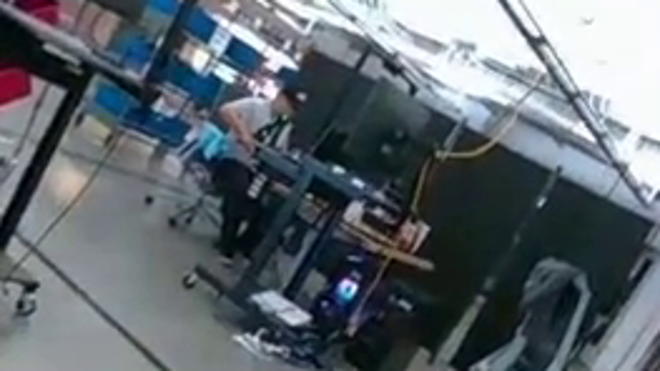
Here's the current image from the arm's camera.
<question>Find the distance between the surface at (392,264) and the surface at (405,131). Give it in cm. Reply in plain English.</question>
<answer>The 3D distance between the surface at (392,264) and the surface at (405,131) comes to 82 cm.</answer>
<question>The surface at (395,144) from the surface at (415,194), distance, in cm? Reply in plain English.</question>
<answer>Straight-line distance, the surface at (395,144) to the surface at (415,194): 33 cm.</answer>
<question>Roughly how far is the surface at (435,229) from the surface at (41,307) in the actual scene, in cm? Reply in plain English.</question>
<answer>distance from the surface at (435,229) to the surface at (41,307) is roughly 246 cm</answer>
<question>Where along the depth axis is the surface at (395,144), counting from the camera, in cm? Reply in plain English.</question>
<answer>The camera is separated from the surface at (395,144) by 509 cm.</answer>
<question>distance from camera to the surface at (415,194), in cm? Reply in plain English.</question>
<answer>The estimated depth of the surface at (415,194) from the camera is 504 cm.</answer>
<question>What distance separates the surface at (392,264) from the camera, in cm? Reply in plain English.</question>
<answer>In camera coordinates, the surface at (392,264) has a depth of 488 cm.</answer>
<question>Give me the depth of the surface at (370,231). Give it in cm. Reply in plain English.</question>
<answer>Measured from the camera, the surface at (370,231) is 491 cm away.</answer>
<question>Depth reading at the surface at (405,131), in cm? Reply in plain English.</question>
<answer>The surface at (405,131) has a depth from the camera of 508 cm.</answer>
